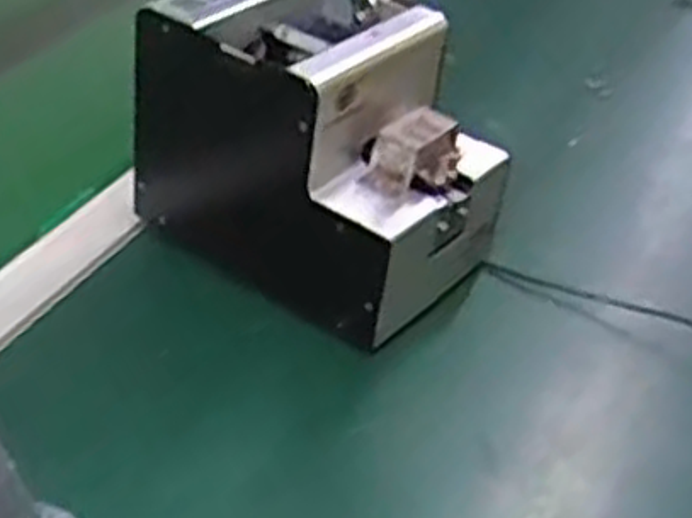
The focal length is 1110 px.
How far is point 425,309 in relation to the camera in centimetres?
63.9

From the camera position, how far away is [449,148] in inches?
24.30

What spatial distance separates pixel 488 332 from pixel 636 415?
0.094 metres

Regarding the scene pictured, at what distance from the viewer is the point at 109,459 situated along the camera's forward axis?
0.549 meters

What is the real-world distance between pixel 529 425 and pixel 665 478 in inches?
2.70

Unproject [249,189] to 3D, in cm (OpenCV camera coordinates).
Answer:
(-5.3, -3.8, 61.0)

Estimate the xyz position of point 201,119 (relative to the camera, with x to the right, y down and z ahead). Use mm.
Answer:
(-79, -76, 606)

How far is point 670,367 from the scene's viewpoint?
60.9 cm

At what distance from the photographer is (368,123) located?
23.82 inches

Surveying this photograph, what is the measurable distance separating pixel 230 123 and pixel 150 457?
0.181 m

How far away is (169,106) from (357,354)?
0.173 m

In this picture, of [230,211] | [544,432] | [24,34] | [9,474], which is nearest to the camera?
[9,474]

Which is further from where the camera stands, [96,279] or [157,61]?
[96,279]

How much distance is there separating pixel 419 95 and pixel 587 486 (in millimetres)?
240

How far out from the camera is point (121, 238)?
0.669m

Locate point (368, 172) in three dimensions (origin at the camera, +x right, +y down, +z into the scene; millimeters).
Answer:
(12, -47, 601)

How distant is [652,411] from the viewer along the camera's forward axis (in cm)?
57.7

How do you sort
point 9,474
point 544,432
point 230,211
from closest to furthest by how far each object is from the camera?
point 9,474 → point 544,432 → point 230,211

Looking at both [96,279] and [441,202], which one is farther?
[96,279]

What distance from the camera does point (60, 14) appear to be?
122.5 centimetres

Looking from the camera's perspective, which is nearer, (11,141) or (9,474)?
(9,474)

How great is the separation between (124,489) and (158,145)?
0.201 m

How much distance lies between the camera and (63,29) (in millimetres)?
1231
